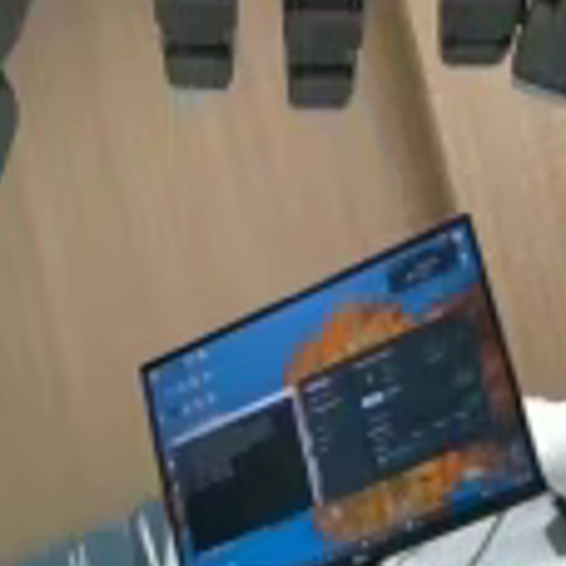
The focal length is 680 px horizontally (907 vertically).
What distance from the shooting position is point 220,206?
110.15 inches

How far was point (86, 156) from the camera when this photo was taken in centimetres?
282.0

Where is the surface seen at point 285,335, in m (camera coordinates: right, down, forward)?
(0.004, 0.061, 1.054)

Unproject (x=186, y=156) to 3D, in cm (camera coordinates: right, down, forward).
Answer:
(-39.6, -38.9, 282.0)

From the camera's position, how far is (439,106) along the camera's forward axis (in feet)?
8.572

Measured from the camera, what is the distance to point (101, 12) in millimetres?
2877

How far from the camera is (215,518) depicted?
103.8 centimetres

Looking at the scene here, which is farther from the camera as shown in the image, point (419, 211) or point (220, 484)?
point (419, 211)

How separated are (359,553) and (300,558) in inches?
3.53

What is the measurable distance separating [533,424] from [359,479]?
0.905 feet

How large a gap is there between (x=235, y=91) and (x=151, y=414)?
1914 mm

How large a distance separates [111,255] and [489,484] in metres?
2.096

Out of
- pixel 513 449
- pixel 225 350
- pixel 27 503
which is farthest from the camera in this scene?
pixel 27 503

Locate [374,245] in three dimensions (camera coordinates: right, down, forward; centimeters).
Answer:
(37.2, -11.2, 276.8)

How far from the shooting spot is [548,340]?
8.200 feet

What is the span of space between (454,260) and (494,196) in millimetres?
1664

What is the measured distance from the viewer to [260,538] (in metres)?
1.018

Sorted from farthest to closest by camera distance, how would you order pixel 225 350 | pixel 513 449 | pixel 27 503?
pixel 27 503
pixel 225 350
pixel 513 449

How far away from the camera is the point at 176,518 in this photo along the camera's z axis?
3.452 feet

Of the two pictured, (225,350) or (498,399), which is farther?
(225,350)

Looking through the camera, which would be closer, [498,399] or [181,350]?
[498,399]

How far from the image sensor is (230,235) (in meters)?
2.785

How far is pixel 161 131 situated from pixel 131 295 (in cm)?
52.3
